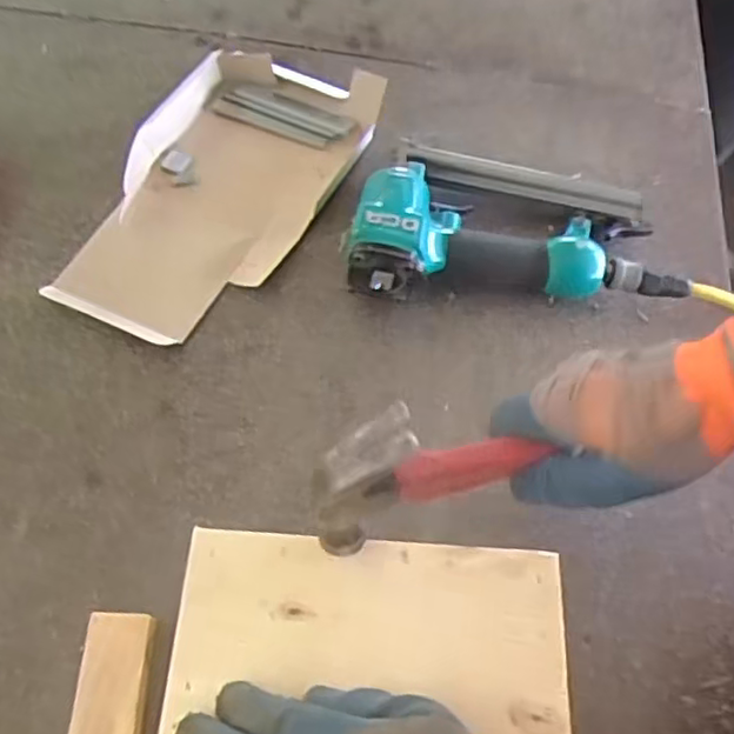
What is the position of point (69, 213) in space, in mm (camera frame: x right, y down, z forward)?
(-248, -128, 627)

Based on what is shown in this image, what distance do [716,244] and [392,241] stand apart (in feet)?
0.944

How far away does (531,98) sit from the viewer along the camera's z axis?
0.719 meters

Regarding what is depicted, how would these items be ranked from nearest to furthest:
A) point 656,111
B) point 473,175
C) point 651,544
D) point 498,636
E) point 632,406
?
1. point 632,406
2. point 498,636
3. point 651,544
4. point 473,175
5. point 656,111

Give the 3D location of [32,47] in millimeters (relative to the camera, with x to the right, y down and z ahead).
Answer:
(-319, -305, 715)

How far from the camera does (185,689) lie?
0.426m

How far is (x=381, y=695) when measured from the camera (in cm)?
40.5

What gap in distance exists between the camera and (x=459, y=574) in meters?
0.462

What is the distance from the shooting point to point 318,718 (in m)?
0.391

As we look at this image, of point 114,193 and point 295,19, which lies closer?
point 114,193

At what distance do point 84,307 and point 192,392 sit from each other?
0.364 feet

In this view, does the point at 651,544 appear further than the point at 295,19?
No

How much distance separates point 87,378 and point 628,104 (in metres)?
0.547

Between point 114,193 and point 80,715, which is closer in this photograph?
point 80,715

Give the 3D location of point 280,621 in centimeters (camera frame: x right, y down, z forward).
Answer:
(-5.2, 15.2, 44.8)

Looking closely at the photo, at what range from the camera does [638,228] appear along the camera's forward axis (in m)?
0.623

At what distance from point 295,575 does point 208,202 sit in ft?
1.059

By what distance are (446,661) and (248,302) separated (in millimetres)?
298

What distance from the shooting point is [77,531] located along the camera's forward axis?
494 millimetres

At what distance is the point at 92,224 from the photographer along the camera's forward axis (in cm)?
62.4

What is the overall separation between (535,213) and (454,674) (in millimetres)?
376

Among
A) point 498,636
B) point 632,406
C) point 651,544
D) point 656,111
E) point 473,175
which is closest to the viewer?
point 632,406

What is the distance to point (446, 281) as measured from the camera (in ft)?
1.932
